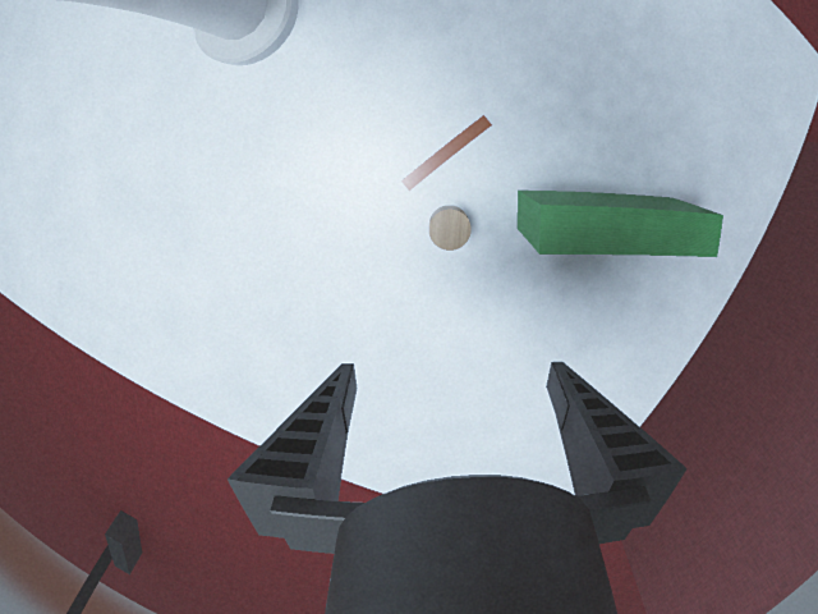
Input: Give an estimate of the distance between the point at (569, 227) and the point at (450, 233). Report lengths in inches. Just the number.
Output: 3.8
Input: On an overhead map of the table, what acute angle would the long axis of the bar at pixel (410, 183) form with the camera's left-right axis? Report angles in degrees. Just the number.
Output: 41
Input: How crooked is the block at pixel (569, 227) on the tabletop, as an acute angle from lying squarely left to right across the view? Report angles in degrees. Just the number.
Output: 3
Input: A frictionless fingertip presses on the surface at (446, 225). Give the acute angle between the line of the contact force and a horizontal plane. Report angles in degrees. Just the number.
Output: 90
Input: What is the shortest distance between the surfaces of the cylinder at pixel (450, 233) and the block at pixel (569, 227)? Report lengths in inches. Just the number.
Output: 1.6
